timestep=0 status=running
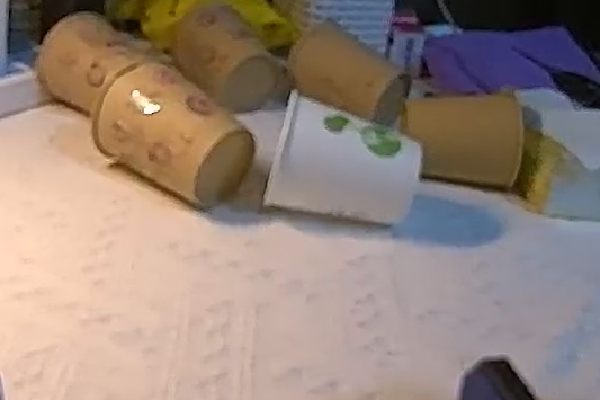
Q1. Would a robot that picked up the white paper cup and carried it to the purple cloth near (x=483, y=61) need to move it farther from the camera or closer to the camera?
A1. farther

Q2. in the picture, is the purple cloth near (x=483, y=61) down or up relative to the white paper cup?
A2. up

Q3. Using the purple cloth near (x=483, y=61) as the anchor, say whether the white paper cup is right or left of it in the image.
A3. left

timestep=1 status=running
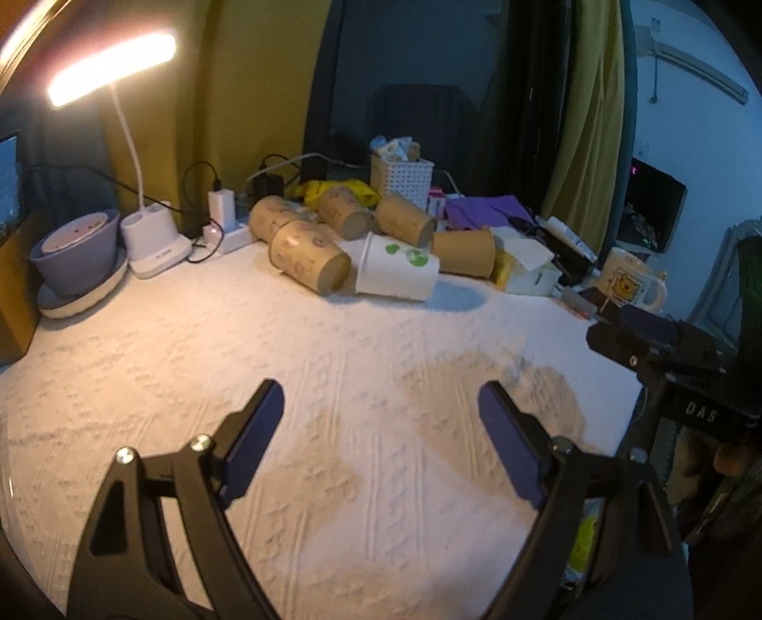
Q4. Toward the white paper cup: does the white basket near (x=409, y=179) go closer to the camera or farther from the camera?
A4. closer

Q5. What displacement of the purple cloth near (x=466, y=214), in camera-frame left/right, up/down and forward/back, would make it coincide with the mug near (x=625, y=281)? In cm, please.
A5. 23 to the right, then 14 down, then 19 back

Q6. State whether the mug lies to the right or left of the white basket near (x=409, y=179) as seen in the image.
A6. right

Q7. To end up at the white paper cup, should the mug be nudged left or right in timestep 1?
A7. left

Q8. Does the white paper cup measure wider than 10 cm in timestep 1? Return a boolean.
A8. false

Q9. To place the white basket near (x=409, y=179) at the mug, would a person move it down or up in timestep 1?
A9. down

